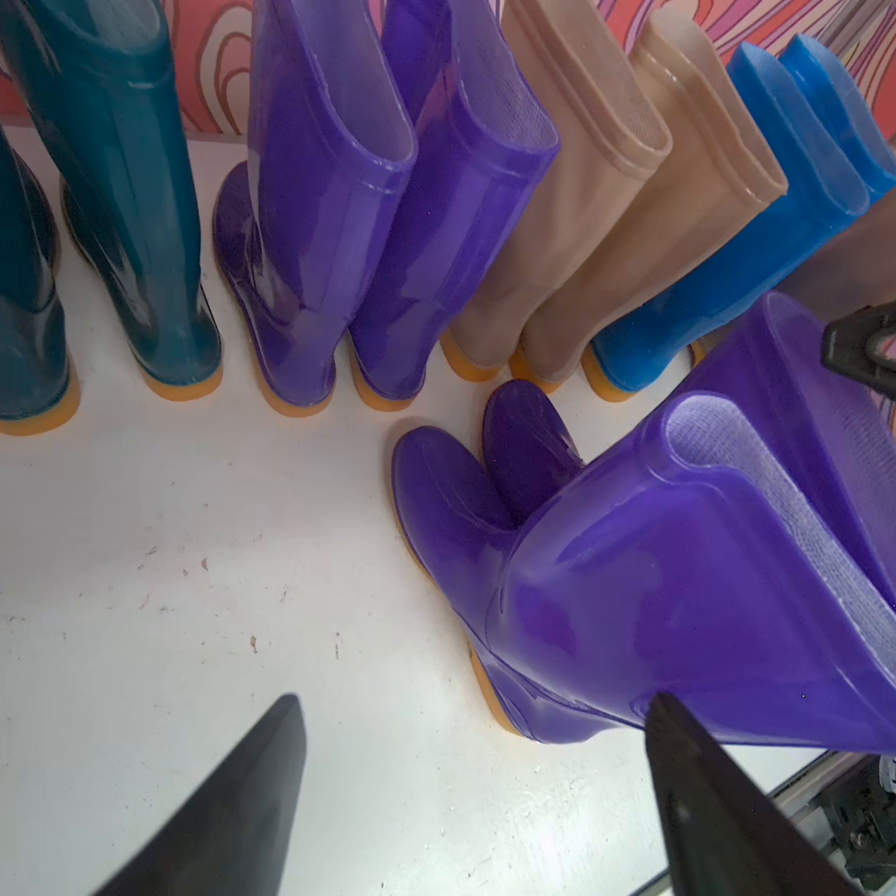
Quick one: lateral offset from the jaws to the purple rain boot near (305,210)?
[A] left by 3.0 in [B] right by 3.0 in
[A] left by 3.0 in

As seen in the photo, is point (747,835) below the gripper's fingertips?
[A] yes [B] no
[A] yes

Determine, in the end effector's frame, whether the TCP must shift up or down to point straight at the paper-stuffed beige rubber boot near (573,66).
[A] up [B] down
[A] up

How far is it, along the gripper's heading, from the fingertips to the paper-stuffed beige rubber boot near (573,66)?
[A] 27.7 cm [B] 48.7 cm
[A] 27.7 cm

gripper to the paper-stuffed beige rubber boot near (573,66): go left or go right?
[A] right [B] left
[A] right

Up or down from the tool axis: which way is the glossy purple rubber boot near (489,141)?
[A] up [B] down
[A] up

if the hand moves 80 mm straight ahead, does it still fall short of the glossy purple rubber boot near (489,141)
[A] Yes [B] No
[A] Yes

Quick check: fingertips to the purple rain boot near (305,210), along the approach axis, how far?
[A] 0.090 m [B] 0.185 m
[B] 0.185 m

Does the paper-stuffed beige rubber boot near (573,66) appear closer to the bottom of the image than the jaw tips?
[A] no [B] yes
[A] no

